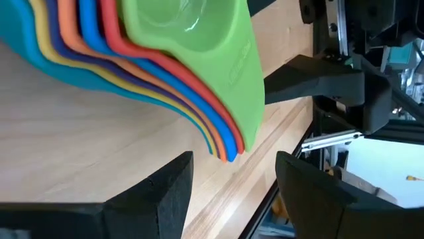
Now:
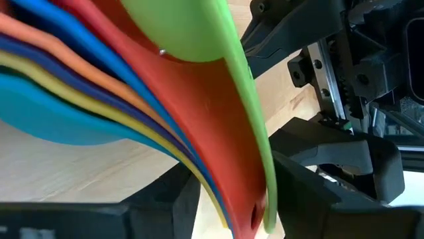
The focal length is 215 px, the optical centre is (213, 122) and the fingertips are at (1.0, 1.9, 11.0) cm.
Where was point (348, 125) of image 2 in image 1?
[349, 61]
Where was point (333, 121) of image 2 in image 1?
[336, 58]
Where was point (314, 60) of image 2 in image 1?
out of view
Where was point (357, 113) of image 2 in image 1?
[360, 48]
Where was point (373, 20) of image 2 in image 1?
out of view
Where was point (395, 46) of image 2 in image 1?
out of view
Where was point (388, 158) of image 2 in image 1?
[380, 90]
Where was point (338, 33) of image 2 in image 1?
out of view
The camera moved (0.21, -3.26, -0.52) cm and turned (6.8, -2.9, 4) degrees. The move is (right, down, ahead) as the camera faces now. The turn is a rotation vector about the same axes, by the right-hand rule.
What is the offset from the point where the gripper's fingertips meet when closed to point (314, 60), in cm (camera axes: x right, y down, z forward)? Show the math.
In image 1: out of view, so can't triangulate
Depth ≈ 13.0 cm
Right of the camera = (x − centre x) × depth / focal length = (314 − 213) × 13.0 / 215 = 6.1 cm
Down from the camera = (y − centre y) × depth / focal length = (60 − 122) × 13.0 / 215 = -3.7 cm
From the fingertips = (right, down, depth) − fingertips = (6.1, -3.7, 13.0) − (1.0, 1.9, 11.0) = (5.1, -5.6, 2.0) cm
Between the fingers? no
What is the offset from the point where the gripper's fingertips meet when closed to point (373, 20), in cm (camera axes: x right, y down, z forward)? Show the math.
In image 1: out of view, so can't triangulate
Depth ≈ 10.5 cm
Right of the camera = (x − centre x) × depth / focal length = (373 − 213) × 10.5 / 215 = 7.8 cm
Down from the camera = (y − centre y) × depth / focal length = (20 − 122) × 10.5 / 215 = -5.0 cm
From the fingertips = (right, down, depth) − fingertips = (7.8, -5.0, 10.5) − (1.0, 1.9, 11.0) = (6.8, -6.9, -0.5) cm
Between the fingers? no
